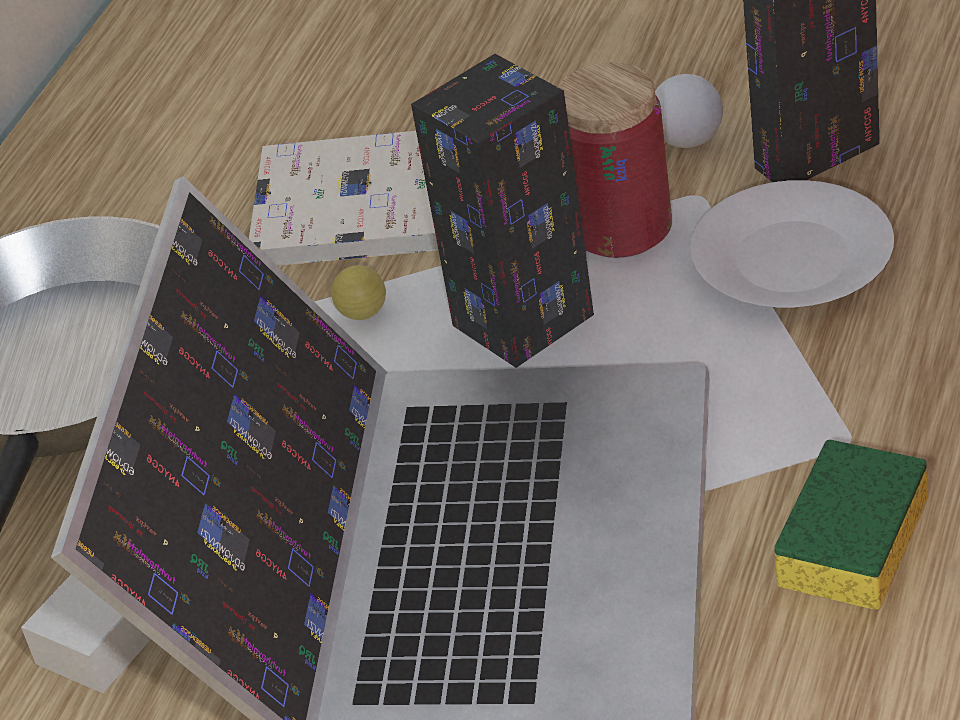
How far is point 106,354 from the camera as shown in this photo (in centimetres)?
167.7

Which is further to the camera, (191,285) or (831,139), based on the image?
(831,139)

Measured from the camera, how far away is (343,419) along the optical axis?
60.52 inches

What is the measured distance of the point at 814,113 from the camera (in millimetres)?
1692

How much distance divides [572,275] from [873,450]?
26.7 cm

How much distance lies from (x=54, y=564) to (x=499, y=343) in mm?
342

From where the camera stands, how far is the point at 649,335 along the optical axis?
1.617 m

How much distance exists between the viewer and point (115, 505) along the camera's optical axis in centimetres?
131.0

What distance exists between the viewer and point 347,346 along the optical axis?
62.20 inches

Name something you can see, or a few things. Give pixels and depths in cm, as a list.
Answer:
- jar [618, 158]: 162.0 cm
- plate [792, 243]: 166.5 cm

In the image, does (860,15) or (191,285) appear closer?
(191,285)

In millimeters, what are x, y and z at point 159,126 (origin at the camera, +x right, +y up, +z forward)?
(-266, 194, 1898)

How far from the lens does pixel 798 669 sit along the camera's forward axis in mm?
1372

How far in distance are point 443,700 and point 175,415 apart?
9.32 inches

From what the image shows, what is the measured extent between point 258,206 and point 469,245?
263 millimetres

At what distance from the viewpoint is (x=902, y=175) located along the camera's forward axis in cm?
171.6

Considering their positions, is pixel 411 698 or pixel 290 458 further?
pixel 290 458

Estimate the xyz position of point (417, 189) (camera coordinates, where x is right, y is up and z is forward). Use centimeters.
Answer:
(-4.8, 13.1, 175.6)
